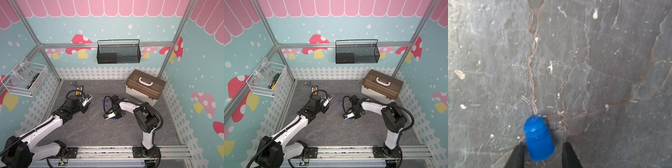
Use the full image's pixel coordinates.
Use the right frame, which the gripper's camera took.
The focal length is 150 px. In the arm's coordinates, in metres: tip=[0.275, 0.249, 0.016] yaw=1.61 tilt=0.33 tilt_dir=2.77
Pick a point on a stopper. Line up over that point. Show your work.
Stopper: pixel (537, 138)
Spot straight below the gripper: (541, 156)
Error right in the picture ≈ -0.003 m
Error up in the picture ≈ 0.013 m
Picture right, in the arm's axes = (cos(yaw), sin(yaw)) = (cos(1.61), sin(1.61)) = (-0.039, 0.999)
Picture up, in the arm's axes = (-sin(yaw), cos(yaw)) = (-0.999, -0.039)
Move = error right × picture right + error up × picture up = -0.003 × (-0.039, 0.999) + 0.013 × (-0.999, -0.039) = (-0.013, -0.004) m
Goal = tip + move = (0.275, 0.249) + (-0.013, -0.004) = (0.262, 0.245) m
Distance to move = √((-0.013)² + (-0.004)²) = 0.014 m
Already lined up (within 0.02 m)? 0.014 < 0.02, so yes
